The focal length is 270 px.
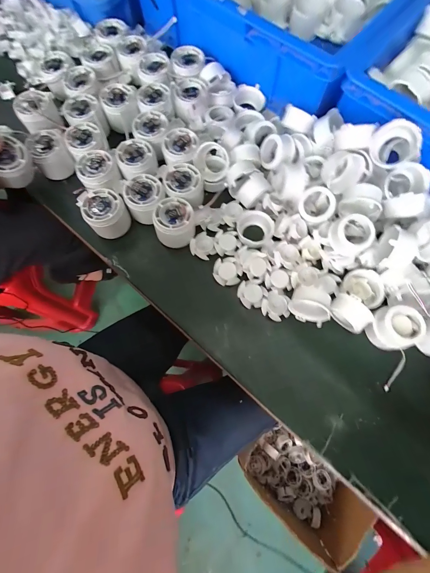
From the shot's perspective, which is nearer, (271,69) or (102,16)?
(271,69)

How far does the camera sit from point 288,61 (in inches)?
16.43

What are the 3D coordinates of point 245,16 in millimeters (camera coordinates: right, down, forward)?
(43, -378, 385)

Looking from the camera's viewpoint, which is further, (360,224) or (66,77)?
(66,77)

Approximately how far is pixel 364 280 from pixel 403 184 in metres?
0.150

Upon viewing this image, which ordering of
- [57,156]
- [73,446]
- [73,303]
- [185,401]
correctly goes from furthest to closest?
[73,303] → [185,401] → [57,156] → [73,446]

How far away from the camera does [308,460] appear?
0.872m

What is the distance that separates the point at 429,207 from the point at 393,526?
392mm

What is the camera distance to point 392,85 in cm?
34.9

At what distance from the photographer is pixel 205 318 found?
43.8 centimetres

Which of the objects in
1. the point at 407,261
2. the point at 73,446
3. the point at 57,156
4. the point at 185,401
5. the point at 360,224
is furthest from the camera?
the point at 185,401

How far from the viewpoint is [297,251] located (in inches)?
15.55

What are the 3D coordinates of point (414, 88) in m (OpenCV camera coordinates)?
(0.244, -0.242, 0.335)

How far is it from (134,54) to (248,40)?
0.197 meters

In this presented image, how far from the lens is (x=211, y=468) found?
1.658 feet

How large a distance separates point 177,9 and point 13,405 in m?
0.627

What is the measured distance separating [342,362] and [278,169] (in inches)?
12.12

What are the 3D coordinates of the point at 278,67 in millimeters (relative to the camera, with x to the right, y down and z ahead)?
(98, -341, 427)

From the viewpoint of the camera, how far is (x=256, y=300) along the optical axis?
0.388 m

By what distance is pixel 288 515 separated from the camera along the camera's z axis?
83.6 centimetres

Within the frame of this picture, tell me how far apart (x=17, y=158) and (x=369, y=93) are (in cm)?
48.8

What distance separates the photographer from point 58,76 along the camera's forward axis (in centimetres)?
45.0

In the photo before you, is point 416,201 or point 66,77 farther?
point 66,77
